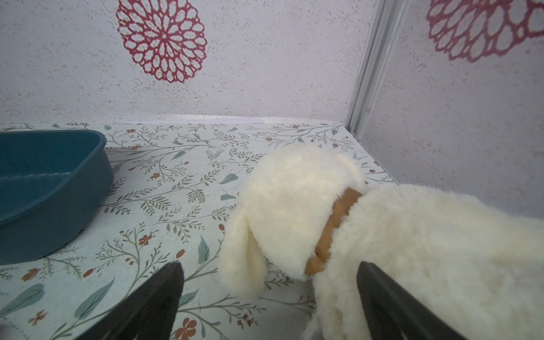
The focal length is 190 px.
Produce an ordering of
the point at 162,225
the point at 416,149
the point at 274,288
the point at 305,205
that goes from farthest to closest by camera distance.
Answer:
1. the point at 416,149
2. the point at 162,225
3. the point at 274,288
4. the point at 305,205

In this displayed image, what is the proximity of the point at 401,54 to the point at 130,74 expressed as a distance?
58.4 cm

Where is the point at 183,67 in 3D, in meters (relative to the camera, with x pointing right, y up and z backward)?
(-0.197, 0.210, -0.433)

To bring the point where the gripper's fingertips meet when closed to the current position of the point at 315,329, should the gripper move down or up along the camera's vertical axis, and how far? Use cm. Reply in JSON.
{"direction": "down", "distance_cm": 8.0}

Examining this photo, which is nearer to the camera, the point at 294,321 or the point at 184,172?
the point at 294,321

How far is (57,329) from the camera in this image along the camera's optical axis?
0.15 m

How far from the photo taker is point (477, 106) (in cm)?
26.2

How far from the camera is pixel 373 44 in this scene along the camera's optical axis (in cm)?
43.2

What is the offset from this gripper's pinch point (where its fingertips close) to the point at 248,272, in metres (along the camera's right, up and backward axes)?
(-0.018, -0.030, -0.060)

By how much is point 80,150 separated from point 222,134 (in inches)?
9.10

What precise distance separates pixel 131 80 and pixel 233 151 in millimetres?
295

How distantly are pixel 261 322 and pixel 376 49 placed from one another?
52.2cm

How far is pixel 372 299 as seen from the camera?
0.09m

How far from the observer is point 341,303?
0.11 meters

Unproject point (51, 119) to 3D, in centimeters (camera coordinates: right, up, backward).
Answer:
(-52.3, 10.4, -45.5)

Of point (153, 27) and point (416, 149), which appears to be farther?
point (153, 27)

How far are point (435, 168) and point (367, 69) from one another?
10.35 inches

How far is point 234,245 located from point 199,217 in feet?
0.35

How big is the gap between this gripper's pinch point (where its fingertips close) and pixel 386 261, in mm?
65

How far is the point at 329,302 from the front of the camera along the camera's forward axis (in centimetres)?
11.8

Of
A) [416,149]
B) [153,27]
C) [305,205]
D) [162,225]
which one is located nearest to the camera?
[305,205]

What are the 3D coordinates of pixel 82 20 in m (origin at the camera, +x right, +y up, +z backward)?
(-0.367, 0.266, -0.370)

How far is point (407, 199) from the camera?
0.13 meters

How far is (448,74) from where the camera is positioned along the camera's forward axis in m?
0.30

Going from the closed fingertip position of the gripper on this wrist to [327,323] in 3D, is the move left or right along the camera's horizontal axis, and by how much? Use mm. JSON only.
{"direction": "right", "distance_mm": 34}

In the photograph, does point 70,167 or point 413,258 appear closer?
point 413,258

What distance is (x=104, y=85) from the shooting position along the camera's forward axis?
43.2cm
